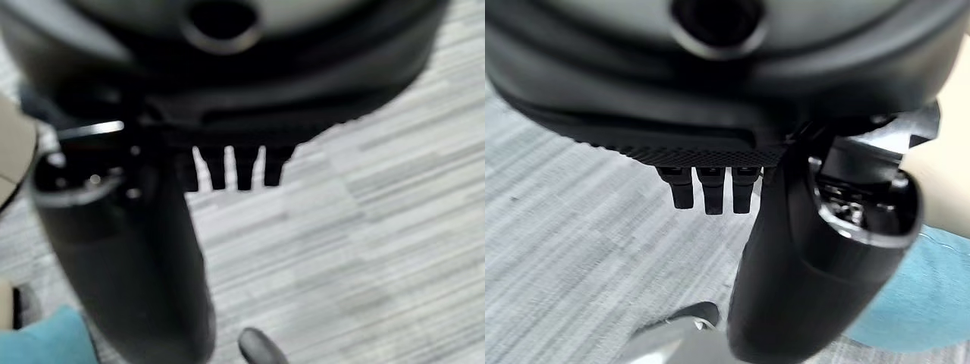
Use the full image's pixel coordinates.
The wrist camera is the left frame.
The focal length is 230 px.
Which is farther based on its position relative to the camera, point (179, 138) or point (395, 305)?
point (395, 305)

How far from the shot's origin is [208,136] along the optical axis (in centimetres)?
7.2

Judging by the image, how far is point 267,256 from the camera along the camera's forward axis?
2.044ft

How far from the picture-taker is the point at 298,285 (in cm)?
58.5

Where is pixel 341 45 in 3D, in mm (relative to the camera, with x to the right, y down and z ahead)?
(19, -28, 45)

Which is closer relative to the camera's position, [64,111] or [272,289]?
[64,111]

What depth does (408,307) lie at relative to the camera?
0.539 metres

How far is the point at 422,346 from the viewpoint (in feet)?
1.668

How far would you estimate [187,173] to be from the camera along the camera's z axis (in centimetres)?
12.1

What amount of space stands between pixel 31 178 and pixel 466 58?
120.4 centimetres

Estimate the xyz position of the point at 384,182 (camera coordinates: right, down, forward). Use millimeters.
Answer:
(411, -21, 663)

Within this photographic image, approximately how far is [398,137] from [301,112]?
817mm

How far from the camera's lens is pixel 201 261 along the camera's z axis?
0.330 ft

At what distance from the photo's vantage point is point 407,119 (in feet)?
2.406

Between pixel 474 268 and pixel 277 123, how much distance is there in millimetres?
764

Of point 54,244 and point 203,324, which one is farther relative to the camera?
point 203,324

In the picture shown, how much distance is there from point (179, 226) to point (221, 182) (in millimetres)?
60
